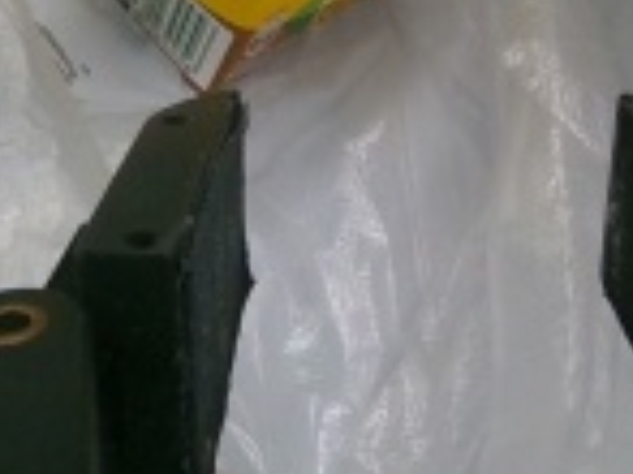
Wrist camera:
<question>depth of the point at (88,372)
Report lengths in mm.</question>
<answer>69 mm</answer>
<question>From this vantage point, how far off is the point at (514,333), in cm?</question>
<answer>19.5 cm</answer>
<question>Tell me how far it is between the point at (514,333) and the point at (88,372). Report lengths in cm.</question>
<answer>13.9 cm</answer>
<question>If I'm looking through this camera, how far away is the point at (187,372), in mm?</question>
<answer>79 mm</answer>
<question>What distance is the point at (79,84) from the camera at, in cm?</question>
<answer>16.7 cm</answer>
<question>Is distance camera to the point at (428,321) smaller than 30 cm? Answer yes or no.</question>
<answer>Yes</answer>
